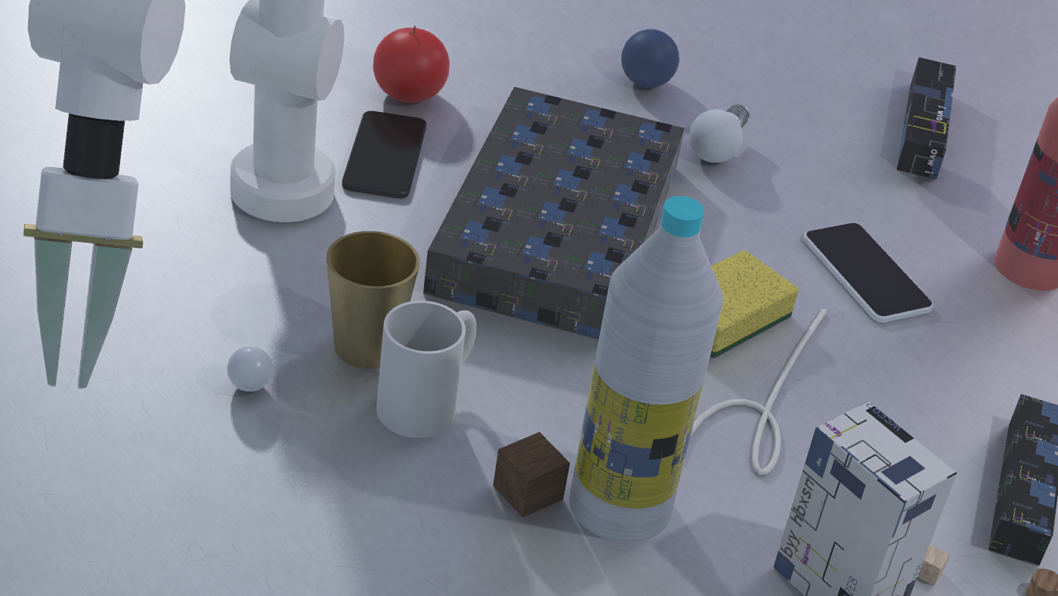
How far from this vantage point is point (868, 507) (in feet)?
4.327

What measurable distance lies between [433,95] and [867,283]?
0.516 meters

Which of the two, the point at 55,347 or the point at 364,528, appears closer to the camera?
the point at 55,347

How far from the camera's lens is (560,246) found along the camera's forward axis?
1658mm

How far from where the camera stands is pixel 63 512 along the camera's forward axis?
1.392 meters

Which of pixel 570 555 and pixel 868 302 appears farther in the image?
pixel 868 302

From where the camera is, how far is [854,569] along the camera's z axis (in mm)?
1355

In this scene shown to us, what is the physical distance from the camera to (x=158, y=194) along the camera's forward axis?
1736 millimetres

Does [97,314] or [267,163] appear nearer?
[97,314]

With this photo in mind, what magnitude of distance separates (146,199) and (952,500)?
826 mm

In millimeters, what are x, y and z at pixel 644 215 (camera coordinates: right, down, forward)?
(114, -81, 1714)

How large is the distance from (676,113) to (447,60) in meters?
0.272

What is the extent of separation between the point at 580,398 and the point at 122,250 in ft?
1.532

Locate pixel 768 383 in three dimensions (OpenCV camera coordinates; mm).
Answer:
(223, 80, 1620)

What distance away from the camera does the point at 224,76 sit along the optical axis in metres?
1.917

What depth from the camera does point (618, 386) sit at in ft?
4.413

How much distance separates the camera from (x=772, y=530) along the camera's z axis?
1.471 meters
